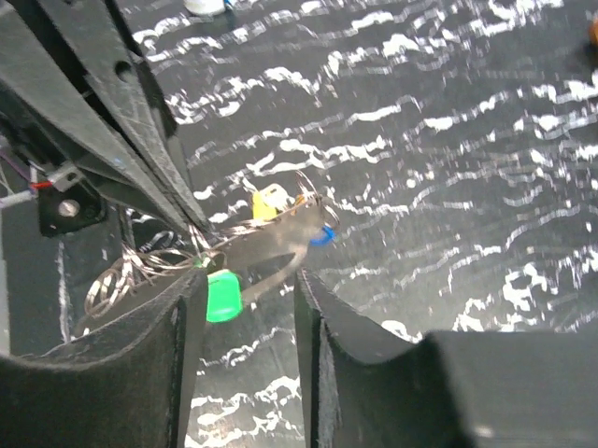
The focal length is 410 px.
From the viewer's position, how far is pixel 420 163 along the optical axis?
1.393ft

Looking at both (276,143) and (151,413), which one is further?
(276,143)

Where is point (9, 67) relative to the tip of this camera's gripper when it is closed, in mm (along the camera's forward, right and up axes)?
(1, -94, 80)

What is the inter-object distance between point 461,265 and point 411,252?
0.145 ft

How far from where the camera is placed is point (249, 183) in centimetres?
41.9

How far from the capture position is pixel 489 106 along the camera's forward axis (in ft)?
1.489

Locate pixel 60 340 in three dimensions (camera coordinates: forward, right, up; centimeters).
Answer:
(35.1, -21.8, -10.6)

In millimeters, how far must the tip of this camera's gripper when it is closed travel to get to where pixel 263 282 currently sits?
199

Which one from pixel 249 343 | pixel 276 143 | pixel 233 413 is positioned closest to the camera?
pixel 233 413

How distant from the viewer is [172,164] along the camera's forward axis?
0.591 feet

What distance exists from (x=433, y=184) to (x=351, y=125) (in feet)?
0.352

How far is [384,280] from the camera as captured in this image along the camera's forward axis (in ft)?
1.217

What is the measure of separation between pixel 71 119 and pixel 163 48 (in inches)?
15.86

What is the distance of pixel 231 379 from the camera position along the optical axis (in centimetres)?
33.6

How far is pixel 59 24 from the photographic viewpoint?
0.505ft

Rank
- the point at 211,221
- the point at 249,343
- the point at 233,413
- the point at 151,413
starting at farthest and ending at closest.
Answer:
the point at 211,221 > the point at 249,343 > the point at 233,413 > the point at 151,413

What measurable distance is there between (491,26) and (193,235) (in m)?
0.493

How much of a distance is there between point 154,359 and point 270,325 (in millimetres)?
284

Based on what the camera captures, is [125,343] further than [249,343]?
No

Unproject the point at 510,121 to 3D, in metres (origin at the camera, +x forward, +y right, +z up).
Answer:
(0.445, 0.223, 0.108)

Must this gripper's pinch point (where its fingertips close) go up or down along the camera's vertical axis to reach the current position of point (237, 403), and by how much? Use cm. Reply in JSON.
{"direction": "down", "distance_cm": 12.8}

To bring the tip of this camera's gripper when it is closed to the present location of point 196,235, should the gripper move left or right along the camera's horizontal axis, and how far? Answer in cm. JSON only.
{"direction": "left", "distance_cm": 2.9}

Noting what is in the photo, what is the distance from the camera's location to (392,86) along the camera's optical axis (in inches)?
18.52

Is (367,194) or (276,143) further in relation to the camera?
(276,143)

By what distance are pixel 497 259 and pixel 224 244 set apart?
28.4 cm

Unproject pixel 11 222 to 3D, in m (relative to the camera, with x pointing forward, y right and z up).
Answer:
(0.405, -0.305, 0.002)

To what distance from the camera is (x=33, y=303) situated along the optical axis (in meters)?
0.366
